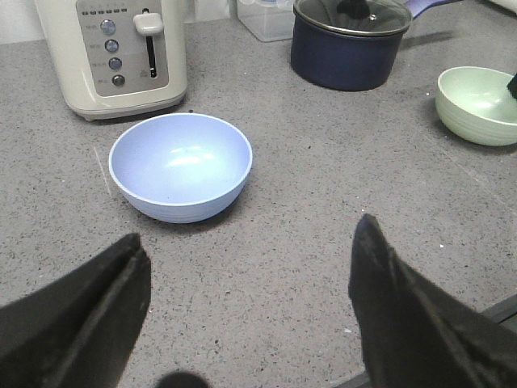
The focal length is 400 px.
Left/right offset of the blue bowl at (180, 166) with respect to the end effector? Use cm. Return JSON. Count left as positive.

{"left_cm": 8.0}

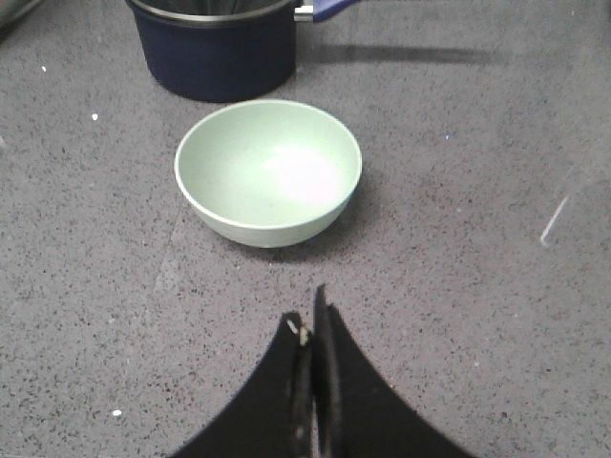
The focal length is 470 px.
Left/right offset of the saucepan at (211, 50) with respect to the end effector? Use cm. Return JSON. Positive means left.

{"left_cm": 8.4}

